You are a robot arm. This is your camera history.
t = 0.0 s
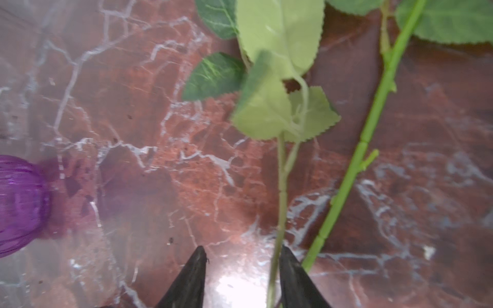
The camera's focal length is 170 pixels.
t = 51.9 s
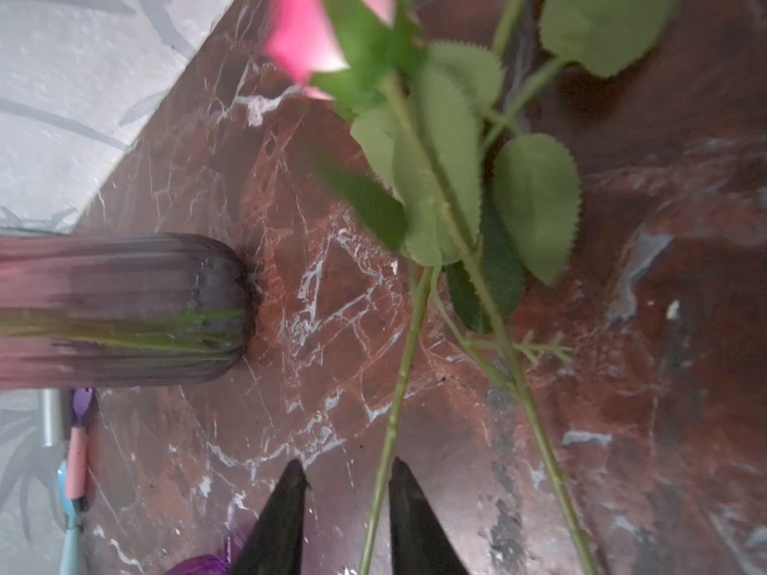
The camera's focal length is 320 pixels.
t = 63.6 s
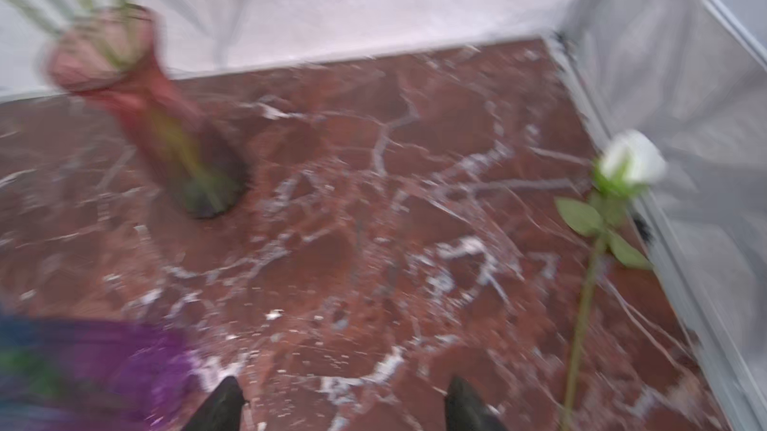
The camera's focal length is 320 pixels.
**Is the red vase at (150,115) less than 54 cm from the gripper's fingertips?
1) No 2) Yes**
2

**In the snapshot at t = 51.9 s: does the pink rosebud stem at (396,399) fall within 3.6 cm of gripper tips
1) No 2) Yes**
1

